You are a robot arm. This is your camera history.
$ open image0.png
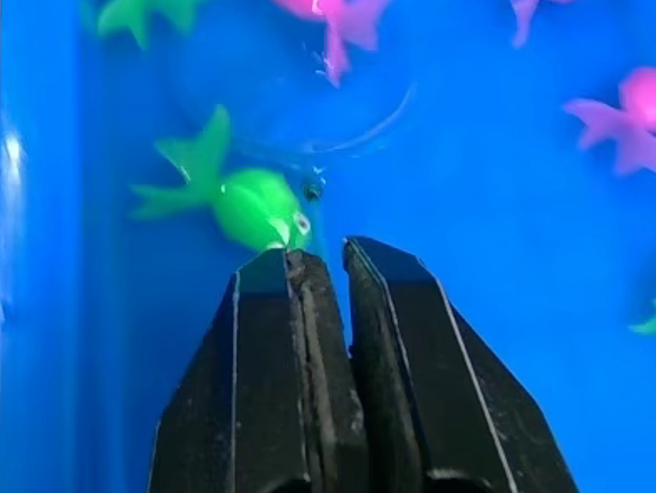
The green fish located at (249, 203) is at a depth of 13.6 centimeters.
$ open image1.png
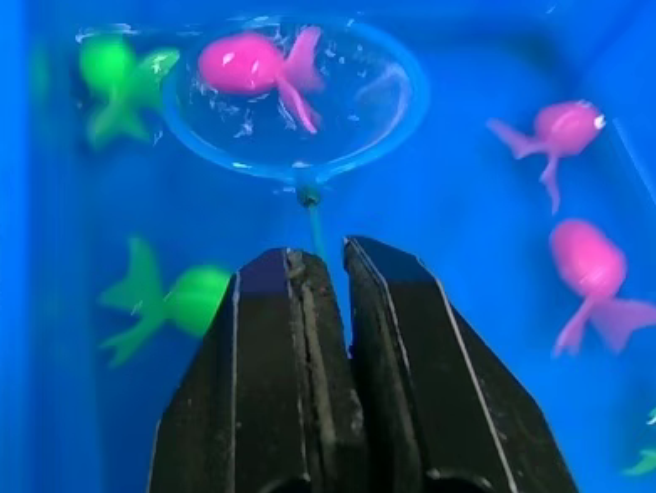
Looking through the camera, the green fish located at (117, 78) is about 17.7 centimeters away.
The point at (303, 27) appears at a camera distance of 19.5 centimeters.
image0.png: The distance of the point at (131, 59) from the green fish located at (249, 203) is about 4.8 centimeters.
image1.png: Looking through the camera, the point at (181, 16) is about 19.1 centimeters away.
